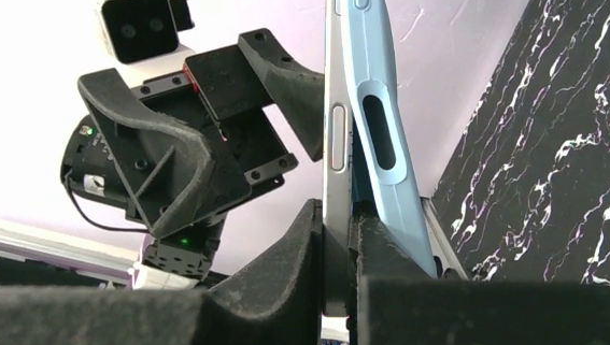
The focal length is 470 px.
(1) Which has the lower depth value, the case at (377,97) or point (488,89)?
Solution: the case at (377,97)
(2) how far away is point (342,36) from the camera in this shot
Use inches.
Solution: approximately 4.7 inches
(3) Guess how far point (109,272) is from the lens. Use inches.
Solution: approximately 33.7 inches
(4) Which is nearer to the camera, would you say: point (386,82) or point (121,214)?
Solution: point (386,82)
(5) Of the two, point (245,160) and point (422,190), which is closest to the camera?
Solution: point (245,160)
(6) Distance between point (386,82) and the case at (377,97) please
Use inches.
Solution: approximately 0.2 inches
(7) Work out how far point (245,160) is from point (342,36). Use inches.
Solution: approximately 7.4 inches
(8) What is the true 3D distance from point (488,89) to point (109,272) (inches)?
Solution: approximately 27.9 inches
